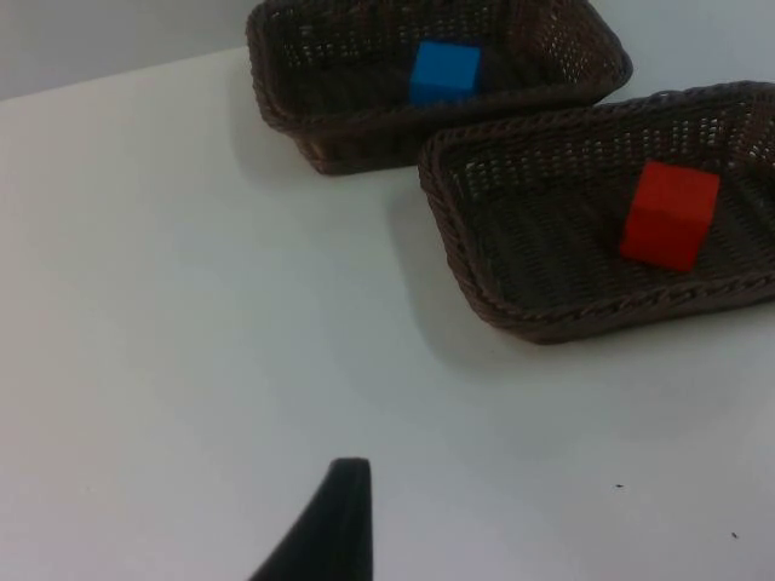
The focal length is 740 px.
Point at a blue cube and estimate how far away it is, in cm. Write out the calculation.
Pixel: (446, 69)
Endpoints: (412, 72), (477, 79)
Apparent span = √((477 − 412)² + (79 − 72)²) = 65 px
Real span ≈ 5.1 cm
Distance from the camera = focal length × real span / apparent span = 740 × 5.1 / 65 = 58.1 cm
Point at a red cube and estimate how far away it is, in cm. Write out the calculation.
Pixel: (670, 212)
Endpoints: (657, 264), (683, 168)
Apparent span = √((683 − 657)² + (264 − 168)²) = 99 px
Real span ≈ 6.6 cm
Distance from the camera = focal length × real span / apparent span = 740 × 6.6 / 99 = 49.3 cm
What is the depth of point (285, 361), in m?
0.485
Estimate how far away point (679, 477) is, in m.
0.426
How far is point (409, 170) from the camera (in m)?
0.611
